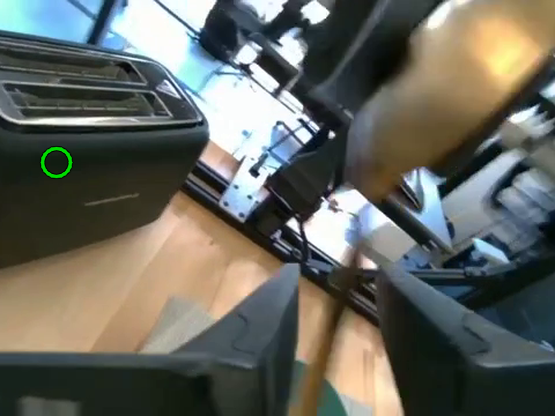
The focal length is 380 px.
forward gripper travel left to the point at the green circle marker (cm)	18.3
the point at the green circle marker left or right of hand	left
